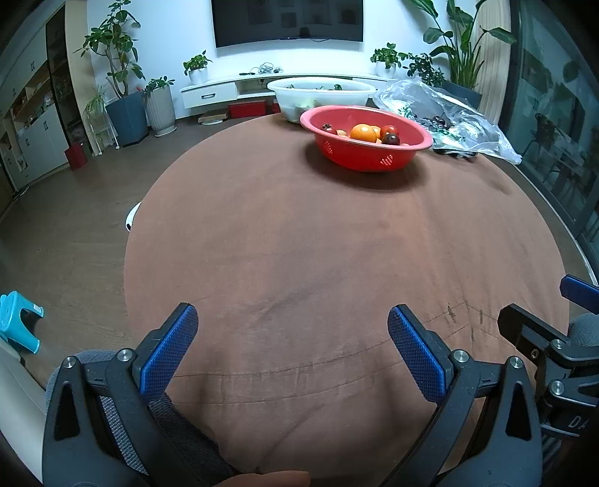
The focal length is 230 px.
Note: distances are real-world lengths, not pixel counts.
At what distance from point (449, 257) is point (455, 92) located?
7.638 feet

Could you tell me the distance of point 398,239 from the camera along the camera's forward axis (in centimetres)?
24.2

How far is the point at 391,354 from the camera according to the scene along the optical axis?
0.155m

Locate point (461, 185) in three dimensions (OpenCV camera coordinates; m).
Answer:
(0.306, -0.101, 0.329)

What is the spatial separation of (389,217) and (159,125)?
255.1 centimetres

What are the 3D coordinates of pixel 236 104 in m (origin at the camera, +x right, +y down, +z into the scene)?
(-0.585, -1.429, 2.060)

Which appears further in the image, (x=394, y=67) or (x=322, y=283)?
(x=394, y=67)

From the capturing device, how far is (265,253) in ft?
0.756

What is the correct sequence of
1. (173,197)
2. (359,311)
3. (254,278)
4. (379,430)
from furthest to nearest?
(173,197) > (254,278) > (359,311) > (379,430)

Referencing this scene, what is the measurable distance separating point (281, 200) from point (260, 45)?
2278 millimetres

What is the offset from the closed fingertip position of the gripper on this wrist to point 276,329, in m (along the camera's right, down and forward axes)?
(-0.013, 0.035, 0.044)

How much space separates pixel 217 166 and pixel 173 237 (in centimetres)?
16.8

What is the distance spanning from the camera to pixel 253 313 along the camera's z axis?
0.185m

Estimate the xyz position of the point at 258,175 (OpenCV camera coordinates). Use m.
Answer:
(-0.052, -0.099, 0.334)

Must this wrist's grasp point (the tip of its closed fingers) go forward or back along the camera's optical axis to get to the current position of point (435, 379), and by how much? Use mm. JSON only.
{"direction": "back", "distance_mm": 72}

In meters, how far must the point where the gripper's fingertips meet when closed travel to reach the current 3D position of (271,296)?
0.069

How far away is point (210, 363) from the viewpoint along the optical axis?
153mm

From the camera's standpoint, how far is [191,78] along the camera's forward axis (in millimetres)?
1729

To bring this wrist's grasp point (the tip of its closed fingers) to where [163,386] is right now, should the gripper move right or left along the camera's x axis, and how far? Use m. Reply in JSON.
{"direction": "left", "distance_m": 0.049}

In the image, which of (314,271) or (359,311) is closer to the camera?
(359,311)

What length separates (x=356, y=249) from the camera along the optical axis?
0.760 ft

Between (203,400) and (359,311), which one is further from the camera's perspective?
(359,311)

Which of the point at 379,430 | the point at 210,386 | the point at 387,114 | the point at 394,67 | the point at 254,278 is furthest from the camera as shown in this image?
the point at 394,67

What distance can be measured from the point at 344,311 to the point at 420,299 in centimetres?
7.7

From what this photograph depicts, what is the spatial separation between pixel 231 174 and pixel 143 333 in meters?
0.258

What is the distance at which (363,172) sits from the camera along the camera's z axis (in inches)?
13.27

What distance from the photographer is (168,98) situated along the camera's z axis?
1.787m
